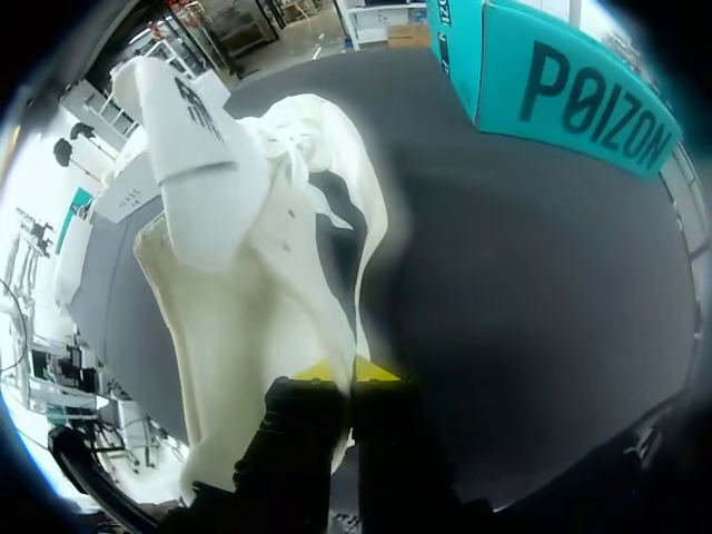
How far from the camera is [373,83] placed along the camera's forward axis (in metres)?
0.268

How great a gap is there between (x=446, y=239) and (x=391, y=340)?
0.091 metres

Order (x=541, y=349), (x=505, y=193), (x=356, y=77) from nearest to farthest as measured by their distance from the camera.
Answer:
(x=541, y=349), (x=505, y=193), (x=356, y=77)

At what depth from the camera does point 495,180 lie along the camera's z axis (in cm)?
18.0

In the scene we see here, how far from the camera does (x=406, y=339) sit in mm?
164

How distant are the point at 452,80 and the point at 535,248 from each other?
0.258m

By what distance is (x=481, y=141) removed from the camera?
196 millimetres

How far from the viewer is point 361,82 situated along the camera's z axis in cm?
27.6

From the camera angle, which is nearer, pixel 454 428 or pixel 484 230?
pixel 454 428

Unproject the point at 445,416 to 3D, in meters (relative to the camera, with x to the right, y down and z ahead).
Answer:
(0.072, 0.109, 0.138)

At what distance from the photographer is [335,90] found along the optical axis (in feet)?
0.926

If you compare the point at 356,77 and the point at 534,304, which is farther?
the point at 356,77

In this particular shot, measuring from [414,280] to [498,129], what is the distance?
0.667 feet

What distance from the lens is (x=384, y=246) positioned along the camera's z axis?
0.621ft

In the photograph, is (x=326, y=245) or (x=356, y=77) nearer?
(x=326, y=245)

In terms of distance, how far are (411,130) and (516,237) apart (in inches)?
6.22

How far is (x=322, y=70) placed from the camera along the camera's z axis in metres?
0.323

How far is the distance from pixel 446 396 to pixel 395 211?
0.510 feet

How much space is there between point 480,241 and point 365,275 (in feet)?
0.325

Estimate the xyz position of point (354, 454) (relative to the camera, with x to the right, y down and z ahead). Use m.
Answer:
(0.005, 0.145, 0.143)

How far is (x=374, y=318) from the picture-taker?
0.571ft

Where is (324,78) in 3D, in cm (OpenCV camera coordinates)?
(-4.1, -33.3, 30.7)

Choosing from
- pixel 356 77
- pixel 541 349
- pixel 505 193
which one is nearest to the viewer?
pixel 541 349
